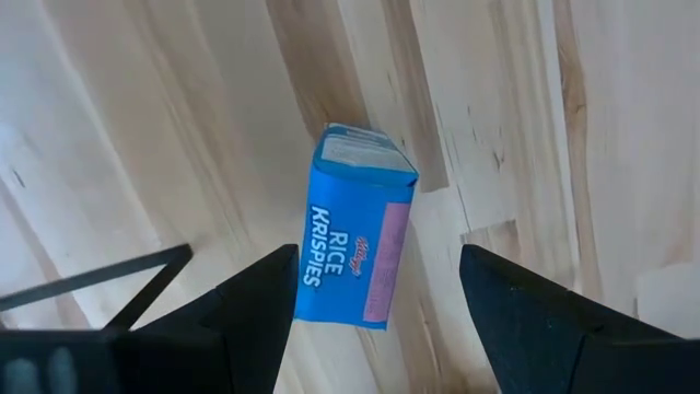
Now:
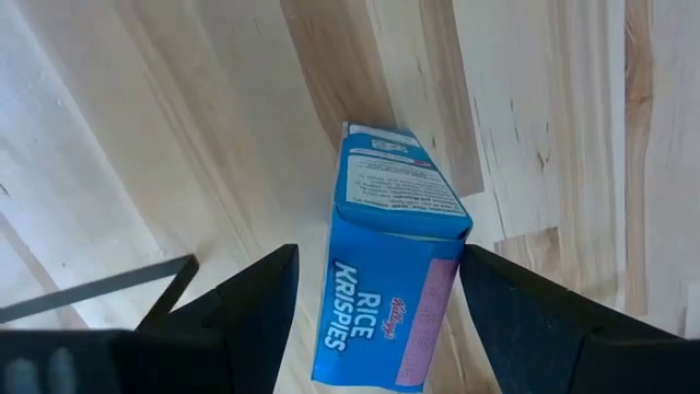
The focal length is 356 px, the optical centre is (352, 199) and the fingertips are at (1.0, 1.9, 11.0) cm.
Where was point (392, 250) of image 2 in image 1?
[355, 194]
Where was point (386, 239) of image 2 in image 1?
[352, 186]
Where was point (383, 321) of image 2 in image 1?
[350, 258]
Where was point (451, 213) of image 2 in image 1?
[403, 170]
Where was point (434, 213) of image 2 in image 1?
[391, 170]
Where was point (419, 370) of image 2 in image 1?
[381, 306]
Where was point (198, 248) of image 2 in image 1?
[193, 238]
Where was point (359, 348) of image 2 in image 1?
[331, 284]
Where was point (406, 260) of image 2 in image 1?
[368, 203]
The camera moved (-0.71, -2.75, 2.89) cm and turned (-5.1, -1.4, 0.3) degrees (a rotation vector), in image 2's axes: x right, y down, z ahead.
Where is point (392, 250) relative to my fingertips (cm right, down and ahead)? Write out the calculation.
Same point in image 1: (355, 194)
Lens distortion: small
Corrected for the turn = (355, 194) rotated by (5.1, 1.4, -0.3) degrees = (364, 162)
Parallax in y = 162 − 250 = -88 px
Pixels from centre = 162 − 199 = -37 px
Depth = (focal length × move down − pixels from centre × move ahead) / parallax = (356 × (-2.75) − (-37) × 2.89) / (-88) = (-979 − (-106.93)) / (-88) = -872.07 / (-88) = 9.9 cm
Right of the camera = (x − centre x) × depth / focal length = (392 − 352) × 9.9 / 356 = 1.1 cm
Down from the camera = (y − centre y) × depth / focal length = (250 − 199) × 9.9 / 356 = 1.4 cm
From the fingertips = (right, down, depth) − fingertips = (1.1, 1.4, 9.9) − (1.0, 1.9, 11.0) = (0.1, -0.5, -1.1) cm
Is that point where the fingertips would close? yes
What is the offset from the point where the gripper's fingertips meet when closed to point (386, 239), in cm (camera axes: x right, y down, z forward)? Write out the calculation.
Same point in image 1: (352, 186)
Lens distortion: small
Corrected for the turn = (352, 186) rotated by (5.1, 1.4, -0.3) degrees = (361, 154)
Parallax in y = 154 − 239 = -85 px
Pixels from centre = 154 − 199 = -45 px
Depth = (focal length × move down − pixels from centre × move ahead) / parallax = (356 × (-2.75) − (-45) × 2.89) / (-85) = (-979 − (-130.05)) / (-85) = -848.95 / (-85) = 10.0 cm
Right of the camera = (x − centre x) × depth / focal length = (386 − 352) × 10.0 / 356 = 1.0 cm
Down from the camera = (y − centre y) × depth / focal length = (239 − 199) × 10.0 / 356 = 1.1 cm
From the fingertips = (right, down, depth) − fingertips = (1.0, 1.1, 10.0) − (1.0, 1.9, 11.0) = (0.0, -0.8, -1.0) cm
Is that point where the fingertips would close? maybe
